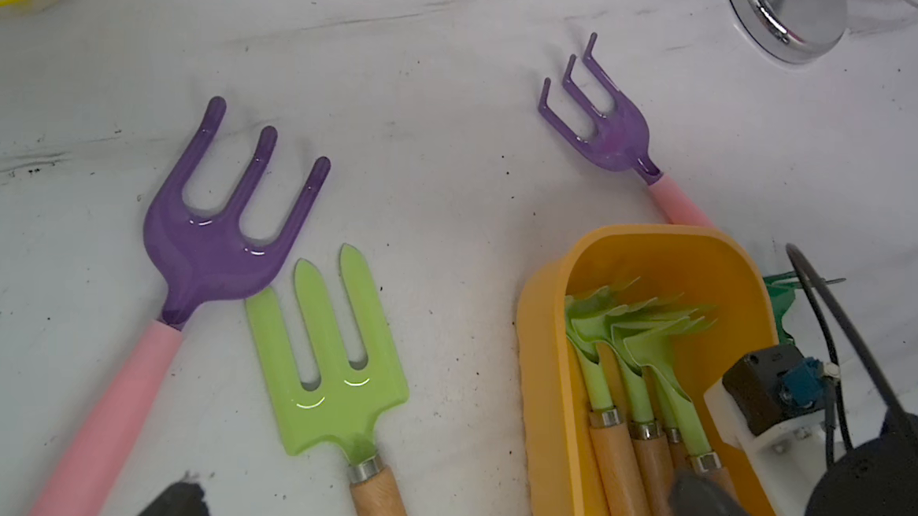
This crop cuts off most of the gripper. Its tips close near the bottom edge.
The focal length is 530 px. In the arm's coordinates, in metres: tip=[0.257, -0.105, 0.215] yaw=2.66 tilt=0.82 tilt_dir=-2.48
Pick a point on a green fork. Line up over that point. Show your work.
Green fork: at (330, 412)
Going straight down, the gripper lands at: (260, 400)
Gap right in the picture ≈ 0.036 m
Gap up in the picture ≈ -0.007 m
Picture right, in the arm's axes = (cos(yaw), sin(yaw)) = (cos(2.66), sin(2.66)) = (-0.886, 0.463)
Picture up, in the arm's axes = (-sin(yaw), cos(yaw)) = (-0.463, -0.886)
Move = gap right · picture right + gap up · picture up = 0.036 · (-0.886, 0.463) + (-0.007) · (-0.463, -0.886) = (-0.029, 0.023) m
Target = tip + move = (0.257, -0.105) + (-0.029, 0.023) = (0.228, -0.082) m
Distance to move = √((-0.029)² + 0.023²) = 0.037 m
Already lined up (within 0.02 m)? 0.037 ≥ 0.02, so no
